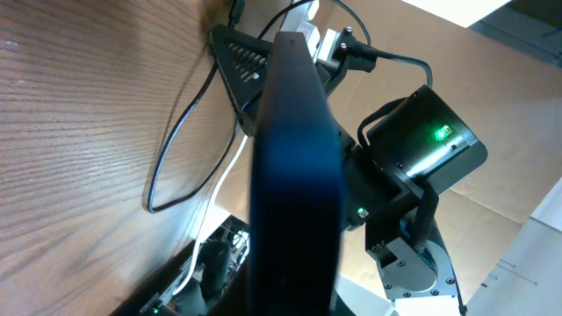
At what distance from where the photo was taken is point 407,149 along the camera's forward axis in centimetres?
20.5

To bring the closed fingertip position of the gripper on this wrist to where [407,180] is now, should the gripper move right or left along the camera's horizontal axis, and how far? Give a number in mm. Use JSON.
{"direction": "right", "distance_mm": 95}

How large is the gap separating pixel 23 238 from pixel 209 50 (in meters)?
0.20

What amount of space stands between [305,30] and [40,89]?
361mm

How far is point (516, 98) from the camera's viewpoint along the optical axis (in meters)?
0.77

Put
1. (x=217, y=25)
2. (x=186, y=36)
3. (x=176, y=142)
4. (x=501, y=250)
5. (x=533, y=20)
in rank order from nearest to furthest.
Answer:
(x=186, y=36) < (x=217, y=25) < (x=176, y=142) < (x=533, y=20) < (x=501, y=250)

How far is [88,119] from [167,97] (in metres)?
0.08

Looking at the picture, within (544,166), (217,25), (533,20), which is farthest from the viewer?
(544,166)

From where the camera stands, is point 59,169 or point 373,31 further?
point 373,31

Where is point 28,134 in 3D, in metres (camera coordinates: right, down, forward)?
(-0.126, -0.012, 0.140)

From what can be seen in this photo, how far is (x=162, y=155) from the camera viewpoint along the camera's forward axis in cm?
28.1

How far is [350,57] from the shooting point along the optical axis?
0.900 feet

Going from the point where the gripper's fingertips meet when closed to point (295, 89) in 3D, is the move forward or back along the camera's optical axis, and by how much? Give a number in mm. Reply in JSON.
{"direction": "back", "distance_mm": 20}

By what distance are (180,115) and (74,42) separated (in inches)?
5.73

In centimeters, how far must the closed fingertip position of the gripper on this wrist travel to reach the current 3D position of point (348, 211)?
14.6

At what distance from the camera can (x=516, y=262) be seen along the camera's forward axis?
10.187 feet

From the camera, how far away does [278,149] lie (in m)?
0.06

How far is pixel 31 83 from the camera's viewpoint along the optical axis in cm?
13.0

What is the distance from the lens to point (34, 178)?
0.513 feet

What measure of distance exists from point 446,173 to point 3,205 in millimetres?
273

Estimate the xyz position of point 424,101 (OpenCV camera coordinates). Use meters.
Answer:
(0.100, -0.040, 0.201)

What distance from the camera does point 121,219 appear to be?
27.2cm

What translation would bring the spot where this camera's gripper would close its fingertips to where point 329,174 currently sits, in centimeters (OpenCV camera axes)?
(1.0, -3.1, -3.9)

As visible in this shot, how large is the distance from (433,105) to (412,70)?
71.0cm

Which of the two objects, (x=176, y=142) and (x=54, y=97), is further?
(x=176, y=142)

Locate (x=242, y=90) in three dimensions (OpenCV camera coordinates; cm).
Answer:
(-3.0, -5.1, 21.7)

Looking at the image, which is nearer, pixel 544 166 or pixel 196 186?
pixel 196 186
